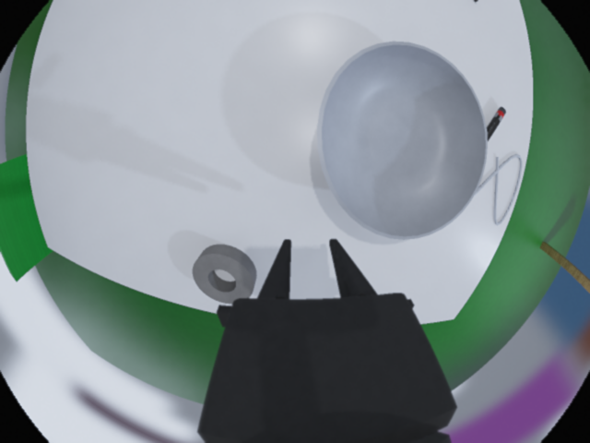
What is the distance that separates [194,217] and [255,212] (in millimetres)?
66

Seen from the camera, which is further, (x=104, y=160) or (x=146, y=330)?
(x=146, y=330)

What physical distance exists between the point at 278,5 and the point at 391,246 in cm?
26.5

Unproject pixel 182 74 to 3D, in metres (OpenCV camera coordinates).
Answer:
(-0.103, -0.135, 0.134)

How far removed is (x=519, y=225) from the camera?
91.7cm

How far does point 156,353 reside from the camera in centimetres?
165.7

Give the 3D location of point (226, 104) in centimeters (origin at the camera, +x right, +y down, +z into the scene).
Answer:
(-5.9, -10.0, 14.9)

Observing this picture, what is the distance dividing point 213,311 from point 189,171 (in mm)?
190

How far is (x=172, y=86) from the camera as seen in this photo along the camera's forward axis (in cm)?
13.8

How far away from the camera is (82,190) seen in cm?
17.9

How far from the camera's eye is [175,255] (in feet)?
0.702

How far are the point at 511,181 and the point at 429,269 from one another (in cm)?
17.7

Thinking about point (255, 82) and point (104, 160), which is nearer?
point (255, 82)

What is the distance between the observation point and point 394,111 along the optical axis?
0.474 ft

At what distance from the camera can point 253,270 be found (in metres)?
0.209

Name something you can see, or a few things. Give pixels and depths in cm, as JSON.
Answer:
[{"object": "bowl", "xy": [401, 139], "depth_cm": 15.4}, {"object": "pen", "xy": [495, 122], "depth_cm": 12.9}]

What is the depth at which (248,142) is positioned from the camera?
164 millimetres

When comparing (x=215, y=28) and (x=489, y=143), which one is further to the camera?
(x=489, y=143)
